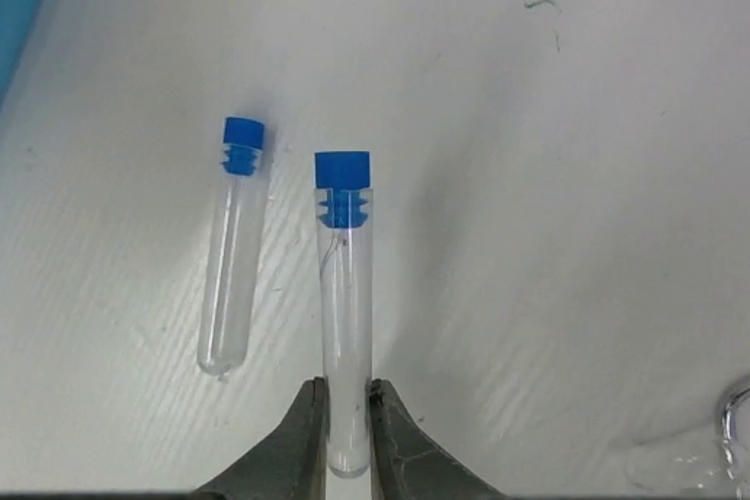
Longest side of the blue-capped tube at pixel (x=343, y=172) — how long in meters? Round it.
Roughly 0.08 m.

Measured side to side, is the blue-capped tube at pixel (x=343, y=172) larger than 0.026 m?
nope

